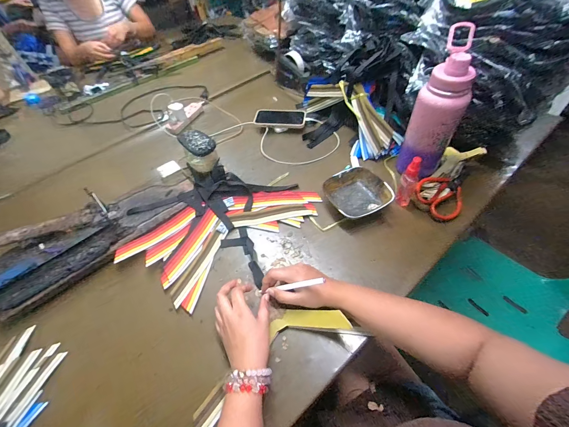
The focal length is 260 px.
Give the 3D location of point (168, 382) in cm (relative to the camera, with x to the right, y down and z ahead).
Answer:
(-18.4, 27.0, 40.9)

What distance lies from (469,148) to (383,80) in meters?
0.284

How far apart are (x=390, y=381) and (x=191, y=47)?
1.489 metres

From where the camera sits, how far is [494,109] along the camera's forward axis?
0.520 m

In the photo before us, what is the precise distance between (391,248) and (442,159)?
29.0 cm

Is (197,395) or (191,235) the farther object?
(191,235)

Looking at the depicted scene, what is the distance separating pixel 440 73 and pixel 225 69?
1.026 m

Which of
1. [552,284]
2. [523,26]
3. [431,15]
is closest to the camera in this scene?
[523,26]

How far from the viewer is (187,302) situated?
0.474 metres

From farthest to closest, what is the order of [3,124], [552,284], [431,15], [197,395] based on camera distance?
1. [3,124]
2. [552,284]
3. [431,15]
4. [197,395]

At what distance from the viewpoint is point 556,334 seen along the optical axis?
0.655 metres

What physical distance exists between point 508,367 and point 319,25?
102.4cm

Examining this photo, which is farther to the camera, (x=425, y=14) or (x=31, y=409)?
(x=425, y=14)

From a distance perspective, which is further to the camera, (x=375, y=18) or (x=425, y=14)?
(x=375, y=18)

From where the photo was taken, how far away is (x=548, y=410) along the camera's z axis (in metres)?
0.204

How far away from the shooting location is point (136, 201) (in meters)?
0.619

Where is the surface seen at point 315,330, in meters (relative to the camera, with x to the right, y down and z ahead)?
(0.051, 0.193, 0.422)

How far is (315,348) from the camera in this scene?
0.412 meters

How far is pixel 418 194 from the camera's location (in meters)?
0.554

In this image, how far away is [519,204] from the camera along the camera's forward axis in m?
0.577

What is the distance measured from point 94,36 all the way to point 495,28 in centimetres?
188.1

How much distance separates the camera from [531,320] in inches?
27.27

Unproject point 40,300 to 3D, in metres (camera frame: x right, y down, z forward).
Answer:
(-0.460, 0.164, 0.483)
